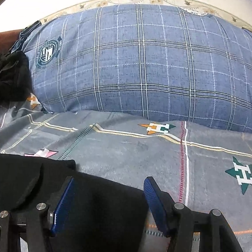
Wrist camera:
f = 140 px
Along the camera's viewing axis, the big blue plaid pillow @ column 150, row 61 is three hundred eighty-eight millimetres out.
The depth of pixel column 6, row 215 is forty-four millimetres.
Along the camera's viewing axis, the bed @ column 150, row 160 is two hundred forty millimetres out.
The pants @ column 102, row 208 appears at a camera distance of one hundred thirty-three millimetres.
